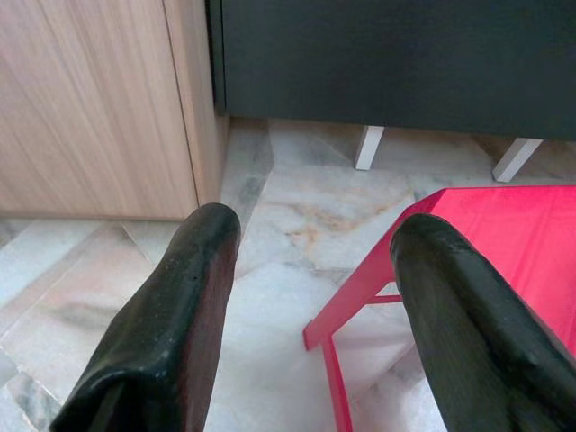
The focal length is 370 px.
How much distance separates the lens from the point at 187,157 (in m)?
0.596

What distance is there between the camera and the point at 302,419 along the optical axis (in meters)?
0.606

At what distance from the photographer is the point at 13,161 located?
59.8 centimetres

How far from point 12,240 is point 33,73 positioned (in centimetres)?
44.5

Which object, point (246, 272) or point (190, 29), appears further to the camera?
point (246, 272)

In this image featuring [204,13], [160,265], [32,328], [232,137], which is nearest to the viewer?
[160,265]

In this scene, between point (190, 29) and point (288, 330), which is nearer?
point (190, 29)

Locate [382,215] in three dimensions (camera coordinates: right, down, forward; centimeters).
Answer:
(22.8, -0.4, 89.5)

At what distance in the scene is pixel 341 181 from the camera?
953 millimetres

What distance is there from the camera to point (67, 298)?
696 mm

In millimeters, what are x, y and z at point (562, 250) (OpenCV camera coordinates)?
(227, 28, 300)

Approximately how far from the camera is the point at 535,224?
315mm

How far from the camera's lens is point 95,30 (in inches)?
17.04

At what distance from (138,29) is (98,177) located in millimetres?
294

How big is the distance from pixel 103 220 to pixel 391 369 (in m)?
0.675

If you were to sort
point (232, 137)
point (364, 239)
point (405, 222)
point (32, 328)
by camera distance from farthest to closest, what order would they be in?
point (232, 137), point (364, 239), point (32, 328), point (405, 222)

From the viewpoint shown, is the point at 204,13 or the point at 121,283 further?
the point at 121,283

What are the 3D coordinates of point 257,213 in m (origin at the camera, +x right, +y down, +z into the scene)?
(-0.076, -0.008, 0.861)

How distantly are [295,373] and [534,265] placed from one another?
0.472m

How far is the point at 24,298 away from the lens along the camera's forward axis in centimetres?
68.8

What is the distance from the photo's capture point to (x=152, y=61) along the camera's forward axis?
0.465 meters

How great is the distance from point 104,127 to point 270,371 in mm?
488

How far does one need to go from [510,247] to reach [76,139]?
596 millimetres
